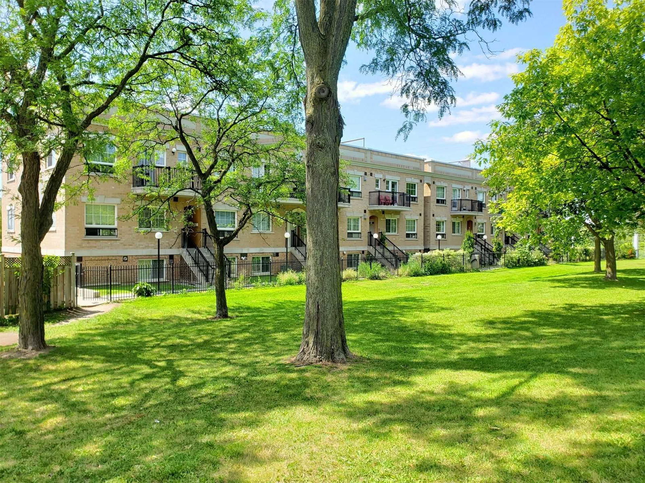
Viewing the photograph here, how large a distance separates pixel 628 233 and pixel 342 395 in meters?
28.4

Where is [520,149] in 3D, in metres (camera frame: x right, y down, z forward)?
(5.28, -2.45, 11.63)

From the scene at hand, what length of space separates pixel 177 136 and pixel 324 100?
7.69 meters

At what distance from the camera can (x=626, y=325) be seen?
9.37m

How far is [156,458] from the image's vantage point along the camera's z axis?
12.2 ft

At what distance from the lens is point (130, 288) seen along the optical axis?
63.0ft

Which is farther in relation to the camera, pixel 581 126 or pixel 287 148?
pixel 287 148

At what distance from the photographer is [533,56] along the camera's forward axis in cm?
1560

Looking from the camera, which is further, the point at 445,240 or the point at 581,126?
the point at 445,240

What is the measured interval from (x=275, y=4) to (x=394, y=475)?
396 inches

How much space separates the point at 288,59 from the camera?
1053 cm

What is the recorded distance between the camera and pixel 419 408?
15.3 feet

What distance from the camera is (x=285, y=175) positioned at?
470 inches

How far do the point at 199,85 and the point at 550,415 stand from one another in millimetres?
10944

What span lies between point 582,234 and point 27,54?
1879cm

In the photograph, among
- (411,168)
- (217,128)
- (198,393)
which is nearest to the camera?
(198,393)

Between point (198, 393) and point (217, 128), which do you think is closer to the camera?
point (198, 393)

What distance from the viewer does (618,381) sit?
5.41 m

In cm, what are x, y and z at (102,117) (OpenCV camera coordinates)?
(-946, -535, 1877)

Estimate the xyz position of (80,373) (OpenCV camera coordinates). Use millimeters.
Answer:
(-3694, 2021, 6656)

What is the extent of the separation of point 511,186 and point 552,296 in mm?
8048

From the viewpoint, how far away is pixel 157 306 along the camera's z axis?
14.4 m

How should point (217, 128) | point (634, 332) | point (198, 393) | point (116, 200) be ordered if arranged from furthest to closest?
point (116, 200)
point (217, 128)
point (634, 332)
point (198, 393)
